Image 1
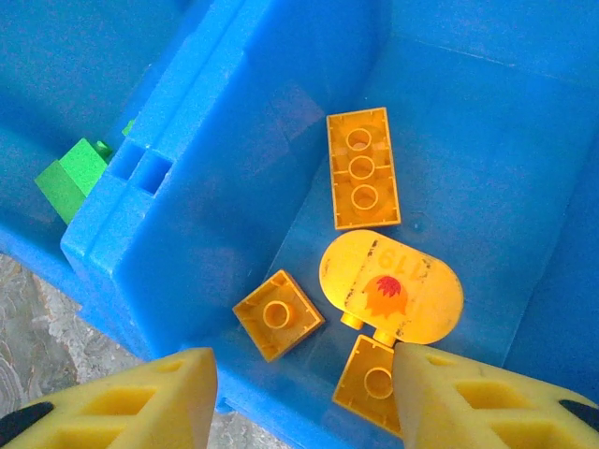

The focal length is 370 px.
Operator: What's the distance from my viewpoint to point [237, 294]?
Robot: 176 millimeters
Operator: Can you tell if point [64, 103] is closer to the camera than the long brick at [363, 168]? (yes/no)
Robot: No
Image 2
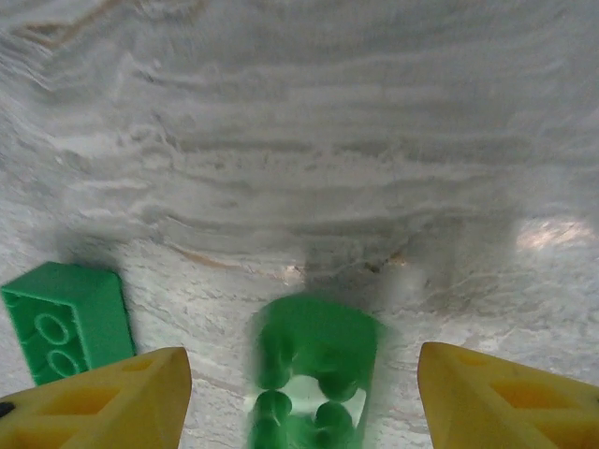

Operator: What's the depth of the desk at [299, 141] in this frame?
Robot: 98 millimeters
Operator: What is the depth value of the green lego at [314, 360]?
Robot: 91 millimeters
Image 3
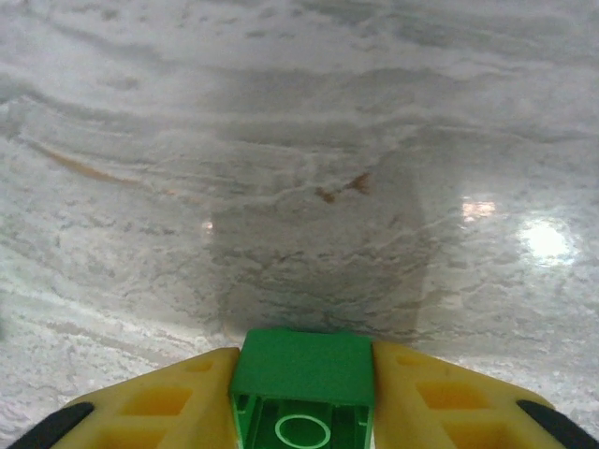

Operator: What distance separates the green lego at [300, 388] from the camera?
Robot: 80 millimeters
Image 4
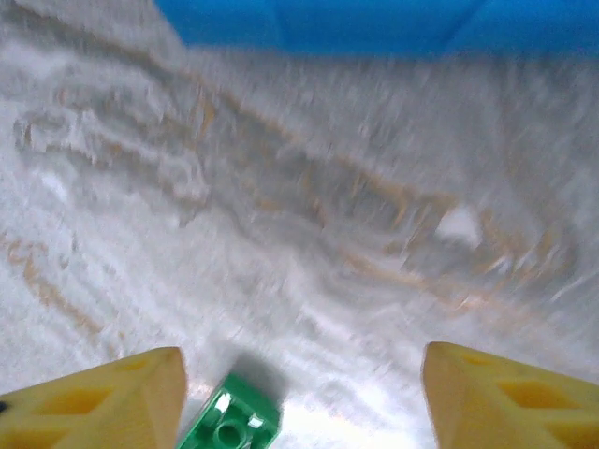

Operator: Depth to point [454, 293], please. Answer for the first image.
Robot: 152 millimeters
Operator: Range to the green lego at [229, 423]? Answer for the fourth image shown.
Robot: 155 millimeters
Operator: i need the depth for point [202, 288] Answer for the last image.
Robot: 179 millimeters
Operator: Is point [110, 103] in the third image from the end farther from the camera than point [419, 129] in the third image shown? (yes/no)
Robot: Yes
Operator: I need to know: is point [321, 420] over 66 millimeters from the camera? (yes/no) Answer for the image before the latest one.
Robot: Yes
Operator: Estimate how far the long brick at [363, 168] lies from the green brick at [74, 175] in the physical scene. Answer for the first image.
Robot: 152 millimeters
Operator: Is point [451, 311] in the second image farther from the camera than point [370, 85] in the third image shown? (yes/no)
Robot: Yes
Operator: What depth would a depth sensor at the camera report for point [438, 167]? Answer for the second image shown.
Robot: 91 millimeters
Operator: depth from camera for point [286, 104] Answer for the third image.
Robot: 71 millimeters
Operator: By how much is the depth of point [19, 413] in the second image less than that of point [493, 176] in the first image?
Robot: 133 millimeters
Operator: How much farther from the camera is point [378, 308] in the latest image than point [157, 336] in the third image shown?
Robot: 69 millimeters
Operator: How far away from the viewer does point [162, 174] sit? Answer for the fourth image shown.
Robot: 180 millimeters
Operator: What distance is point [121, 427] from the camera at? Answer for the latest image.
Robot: 63 millimeters
